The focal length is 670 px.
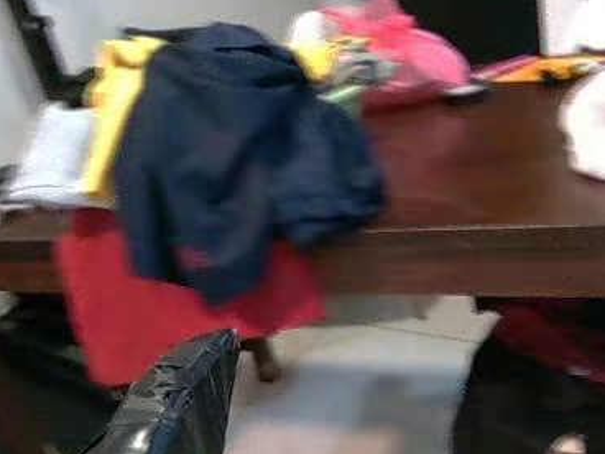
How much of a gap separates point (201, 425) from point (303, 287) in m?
0.459

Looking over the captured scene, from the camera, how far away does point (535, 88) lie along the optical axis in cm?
85.6

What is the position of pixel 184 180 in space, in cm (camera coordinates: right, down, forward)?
(-8.6, -3.4, 51.2)

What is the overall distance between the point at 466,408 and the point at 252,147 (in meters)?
0.446

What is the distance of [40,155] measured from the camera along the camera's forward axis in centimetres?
61.9

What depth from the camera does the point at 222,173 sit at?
1.675 ft

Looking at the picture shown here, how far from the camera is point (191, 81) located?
0.524 m

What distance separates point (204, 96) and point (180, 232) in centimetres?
10.5

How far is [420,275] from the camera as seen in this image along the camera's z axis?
0.534m

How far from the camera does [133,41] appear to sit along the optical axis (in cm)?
62.7

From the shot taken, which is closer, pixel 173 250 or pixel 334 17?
pixel 173 250

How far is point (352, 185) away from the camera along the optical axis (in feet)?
1.805

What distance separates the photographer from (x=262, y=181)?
1.689 feet

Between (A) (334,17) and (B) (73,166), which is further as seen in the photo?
(A) (334,17)

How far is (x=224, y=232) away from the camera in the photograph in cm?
50.8

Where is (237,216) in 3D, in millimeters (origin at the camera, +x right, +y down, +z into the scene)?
(-47, -8, 511)

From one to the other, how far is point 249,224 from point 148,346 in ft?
0.627

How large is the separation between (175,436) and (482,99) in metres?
0.837

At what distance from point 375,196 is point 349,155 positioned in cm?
4.1

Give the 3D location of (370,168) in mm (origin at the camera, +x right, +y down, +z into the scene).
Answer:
(59, -50, 575)
